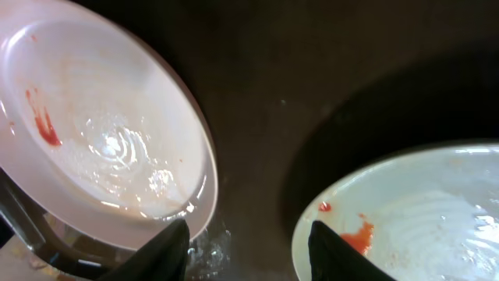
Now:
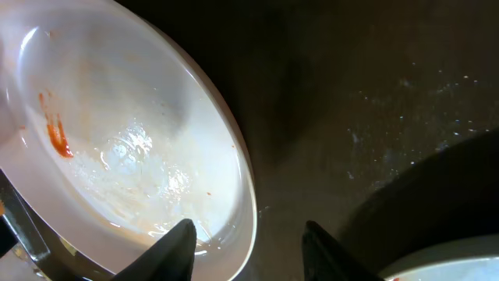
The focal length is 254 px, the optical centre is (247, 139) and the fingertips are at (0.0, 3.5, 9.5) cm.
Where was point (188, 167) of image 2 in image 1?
[160, 140]
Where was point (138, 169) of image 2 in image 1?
[120, 148]
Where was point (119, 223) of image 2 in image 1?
[109, 201]
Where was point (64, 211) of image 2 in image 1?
[57, 194]
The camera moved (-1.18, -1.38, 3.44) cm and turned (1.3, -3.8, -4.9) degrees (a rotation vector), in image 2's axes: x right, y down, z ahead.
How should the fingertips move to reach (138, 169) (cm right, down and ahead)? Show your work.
Same point in image 1: (120, 148)
Lens distortion: small
Without the rotation = (120, 148) rotated by (-1.3, 3.8, 4.9) degrees = (140, 144)
Shift in y = 144 − 169 = -25 px
Pixels from centre = 144 − 139 = 5 px
Depth = (focal length × move down − pixels from centre × move ahead) ÷ shift = (254 × (-1.38) − 5 × 3.44) ÷ (-25) = (-350.52 − 17.2) ÷ (-25) = -367.72 ÷ (-25) = 14.7 cm
Right of the camera = (x − centre x) × depth ÷ focal length = (138 − 247) × 14.7 ÷ 254 = -6.3 cm
Down from the camera = (y − centre y) × depth ÷ focal length = (169 − 139) × 14.7 ÷ 254 = 1.7 cm
Offset = (right, down, depth) − fingertips = (-6.3, 1.7, 14.7) − (0.0, 3.5, 9.5) = (-6.3, -1.8, 5.2) cm
Between the fingers? no
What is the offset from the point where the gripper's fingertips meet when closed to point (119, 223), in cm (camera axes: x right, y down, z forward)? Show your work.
Same point in image 1: (109, 201)
Lens distortion: small
Without the rotation = (109, 201) rotated by (-1.3, 3.8, 4.9) degrees = (125, 194)
Shift in y = 194 − 223 = -29 px
Pixels from centre = 194 − 139 = 55 px
Depth = (focal length × move down − pixels from centre × move ahead) ÷ shift = (254 × (-1.38) − 55 × 3.44) ÷ (-29) = (-350.52 − 189.2) ÷ (-29) = -539.72 ÷ (-29) = 18.6 cm
Right of the camera = (x − centre x) × depth ÷ focal length = (119 − 247) × 18.6 ÷ 254 = -9.4 cm
Down from the camera = (y − centre y) × depth ÷ focal length = (223 − 139) × 18.6 ÷ 254 = 6.2 cm
Offset = (right, down, depth) − fingertips = (-9.4, 6.2, 18.6) − (0.0, 3.5, 9.5) = (-9.4, 2.7, 9.1) cm
Between the fingers? no
